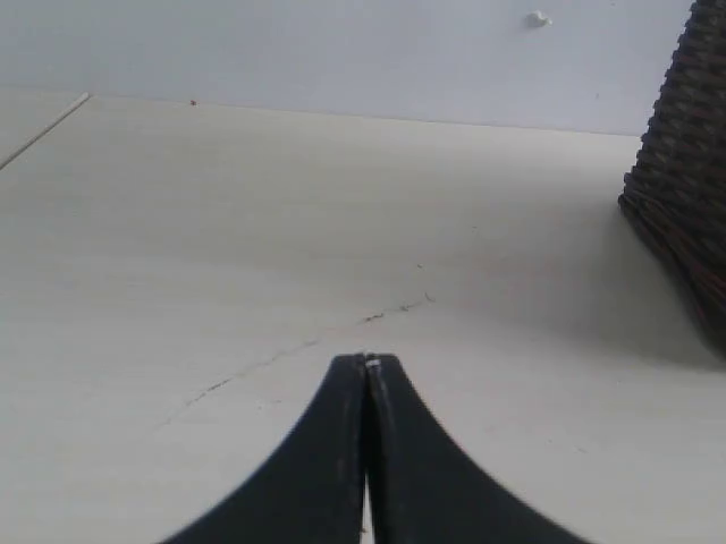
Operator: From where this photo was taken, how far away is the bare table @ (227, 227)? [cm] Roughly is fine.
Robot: 46
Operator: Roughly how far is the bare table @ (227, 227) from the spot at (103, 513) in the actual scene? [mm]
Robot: 243
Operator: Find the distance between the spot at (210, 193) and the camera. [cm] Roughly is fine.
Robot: 50
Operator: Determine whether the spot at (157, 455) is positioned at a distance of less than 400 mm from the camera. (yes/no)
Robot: Yes
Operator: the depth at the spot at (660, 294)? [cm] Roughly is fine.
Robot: 42
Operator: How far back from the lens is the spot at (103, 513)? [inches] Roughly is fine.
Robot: 10
